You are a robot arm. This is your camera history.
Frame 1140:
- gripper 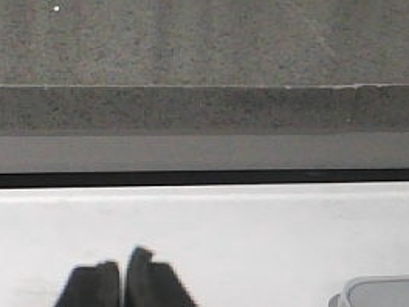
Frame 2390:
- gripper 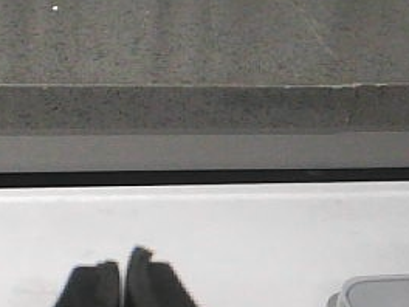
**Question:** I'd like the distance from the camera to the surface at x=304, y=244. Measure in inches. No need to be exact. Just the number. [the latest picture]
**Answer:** 23

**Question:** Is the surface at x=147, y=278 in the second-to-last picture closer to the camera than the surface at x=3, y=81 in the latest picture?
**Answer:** Yes.

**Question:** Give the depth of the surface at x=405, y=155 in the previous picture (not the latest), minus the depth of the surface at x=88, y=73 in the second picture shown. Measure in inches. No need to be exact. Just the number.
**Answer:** 4

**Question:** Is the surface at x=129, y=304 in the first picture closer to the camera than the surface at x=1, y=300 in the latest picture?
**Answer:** Yes.

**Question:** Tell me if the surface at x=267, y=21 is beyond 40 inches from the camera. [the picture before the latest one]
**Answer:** No.

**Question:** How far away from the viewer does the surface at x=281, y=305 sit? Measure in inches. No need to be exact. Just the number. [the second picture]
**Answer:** 21

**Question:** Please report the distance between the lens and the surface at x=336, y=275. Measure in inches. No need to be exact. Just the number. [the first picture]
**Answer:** 22

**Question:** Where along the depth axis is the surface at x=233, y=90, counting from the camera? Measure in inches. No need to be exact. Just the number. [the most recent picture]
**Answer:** 23

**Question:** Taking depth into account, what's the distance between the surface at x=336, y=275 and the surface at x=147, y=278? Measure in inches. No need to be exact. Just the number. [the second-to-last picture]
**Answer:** 18

